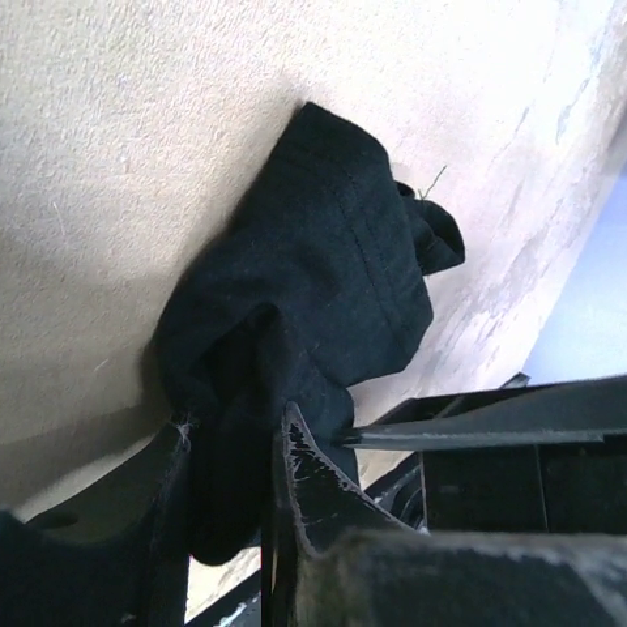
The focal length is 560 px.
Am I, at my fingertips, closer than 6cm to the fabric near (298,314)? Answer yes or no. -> Yes.
